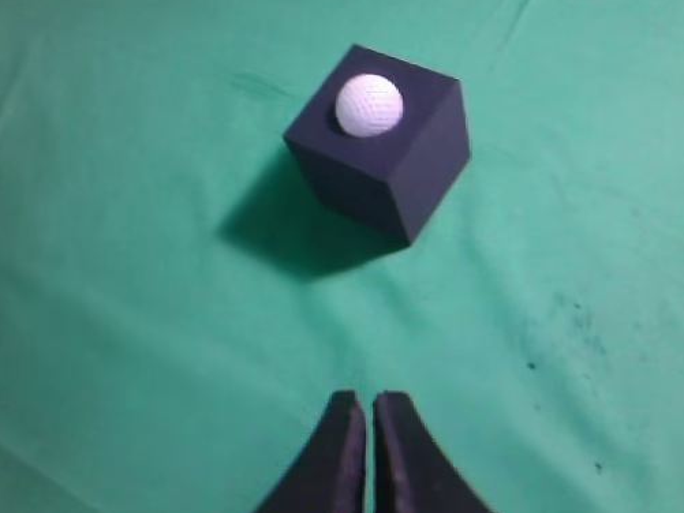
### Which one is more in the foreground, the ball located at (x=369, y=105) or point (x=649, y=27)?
The ball located at (x=369, y=105)

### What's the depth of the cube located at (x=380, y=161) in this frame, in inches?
About 15.1 in

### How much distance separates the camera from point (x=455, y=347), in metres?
About 0.410 m

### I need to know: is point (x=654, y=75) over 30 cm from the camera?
Yes

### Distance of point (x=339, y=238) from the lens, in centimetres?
About 46.7 cm

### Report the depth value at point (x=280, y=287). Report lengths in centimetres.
About 46.2 cm

